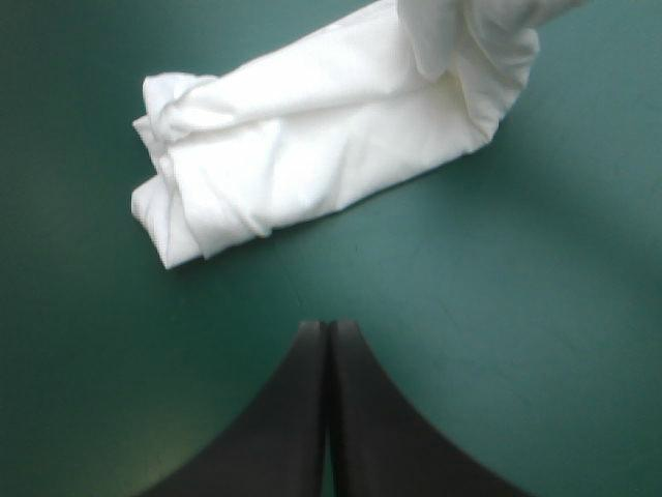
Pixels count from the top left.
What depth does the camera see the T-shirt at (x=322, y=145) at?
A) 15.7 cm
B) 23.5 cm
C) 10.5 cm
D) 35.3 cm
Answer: D
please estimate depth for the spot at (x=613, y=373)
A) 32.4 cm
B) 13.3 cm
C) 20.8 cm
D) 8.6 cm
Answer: A
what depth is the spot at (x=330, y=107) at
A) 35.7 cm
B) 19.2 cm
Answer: A
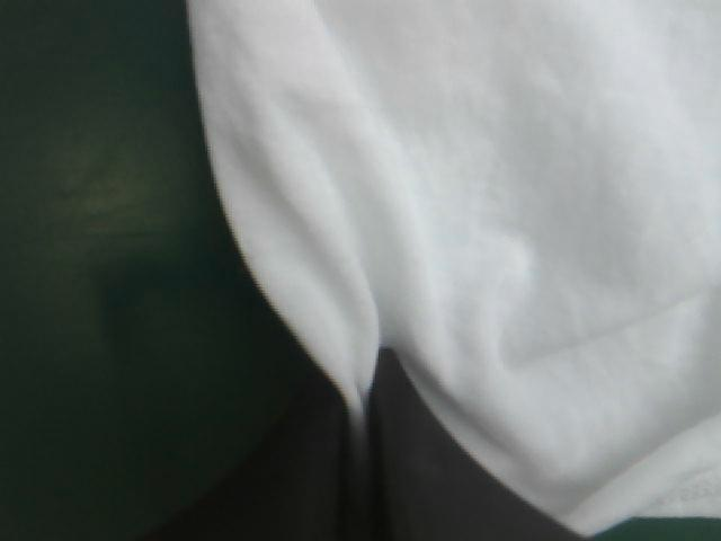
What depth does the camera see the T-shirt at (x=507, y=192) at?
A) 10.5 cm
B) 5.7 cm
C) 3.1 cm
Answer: A
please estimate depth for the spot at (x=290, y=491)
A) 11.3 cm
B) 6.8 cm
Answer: B
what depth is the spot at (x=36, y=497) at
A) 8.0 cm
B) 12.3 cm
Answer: B
